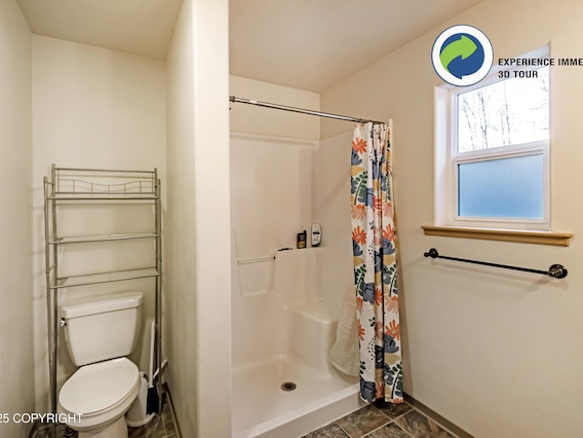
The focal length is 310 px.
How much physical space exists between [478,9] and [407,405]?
2366 mm

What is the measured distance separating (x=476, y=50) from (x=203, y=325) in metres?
1.96

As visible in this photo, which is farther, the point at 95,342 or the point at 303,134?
the point at 303,134

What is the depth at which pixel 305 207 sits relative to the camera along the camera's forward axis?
2825mm

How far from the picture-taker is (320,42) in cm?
199

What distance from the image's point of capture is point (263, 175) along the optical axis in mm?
2610

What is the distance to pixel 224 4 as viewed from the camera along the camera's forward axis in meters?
1.34

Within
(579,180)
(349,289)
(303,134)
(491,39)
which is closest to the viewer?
(579,180)

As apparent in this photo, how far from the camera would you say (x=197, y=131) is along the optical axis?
1.30 m

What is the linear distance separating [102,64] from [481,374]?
298 cm

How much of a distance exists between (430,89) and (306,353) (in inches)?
82.4

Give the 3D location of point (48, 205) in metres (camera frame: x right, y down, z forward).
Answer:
(-1.50, -0.09, 1.95)

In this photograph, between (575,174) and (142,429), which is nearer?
(575,174)

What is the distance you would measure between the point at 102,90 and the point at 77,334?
5.08 feet

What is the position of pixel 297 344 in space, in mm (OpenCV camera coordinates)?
(51, 1052, 2562)

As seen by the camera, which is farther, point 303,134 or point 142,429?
point 303,134

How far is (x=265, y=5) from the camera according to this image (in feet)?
5.37

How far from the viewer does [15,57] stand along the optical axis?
1.63 metres

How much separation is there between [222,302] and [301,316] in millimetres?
1303

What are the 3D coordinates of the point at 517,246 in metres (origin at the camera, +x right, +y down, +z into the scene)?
(1.10, 0.13, 1.45)

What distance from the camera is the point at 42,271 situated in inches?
75.9

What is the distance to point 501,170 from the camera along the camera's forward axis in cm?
162

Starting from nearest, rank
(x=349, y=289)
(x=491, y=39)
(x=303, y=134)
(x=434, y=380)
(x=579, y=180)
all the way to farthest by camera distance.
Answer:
(x=579, y=180), (x=491, y=39), (x=434, y=380), (x=349, y=289), (x=303, y=134)
